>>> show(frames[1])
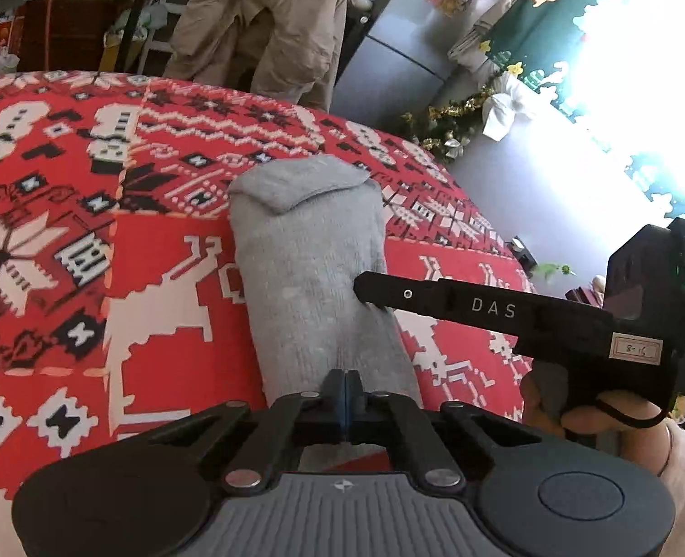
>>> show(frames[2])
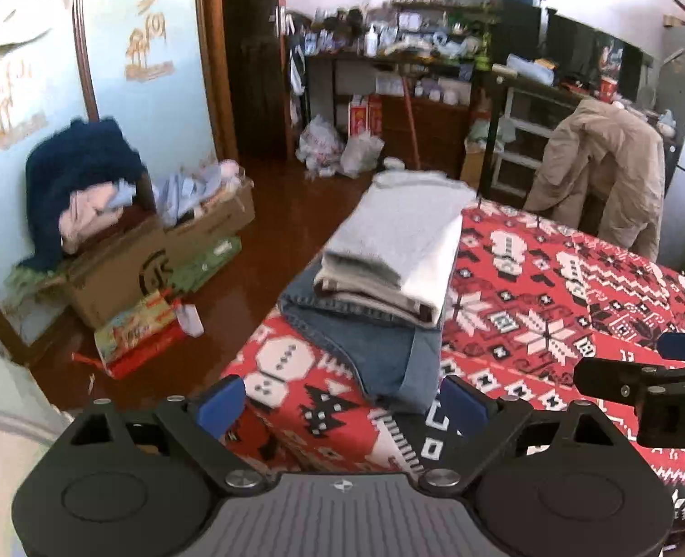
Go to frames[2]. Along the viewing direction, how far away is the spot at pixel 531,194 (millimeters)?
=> approx. 1214 mm
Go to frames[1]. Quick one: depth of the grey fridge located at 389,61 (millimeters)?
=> approx. 1300 mm
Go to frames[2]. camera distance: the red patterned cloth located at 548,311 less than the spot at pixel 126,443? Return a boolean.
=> false
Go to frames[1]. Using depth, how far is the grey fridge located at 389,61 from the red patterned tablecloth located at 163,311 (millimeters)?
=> approx. 1545 mm
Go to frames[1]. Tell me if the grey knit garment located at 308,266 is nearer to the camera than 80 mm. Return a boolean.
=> false
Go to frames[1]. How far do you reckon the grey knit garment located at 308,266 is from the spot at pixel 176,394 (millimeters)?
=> approx. 99 mm
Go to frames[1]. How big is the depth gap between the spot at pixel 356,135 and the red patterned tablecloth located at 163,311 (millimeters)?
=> approx. 335 mm
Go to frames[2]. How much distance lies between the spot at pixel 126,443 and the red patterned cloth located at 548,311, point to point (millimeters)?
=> approx. 488 mm
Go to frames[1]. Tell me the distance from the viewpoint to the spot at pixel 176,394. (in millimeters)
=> approx. 146 mm
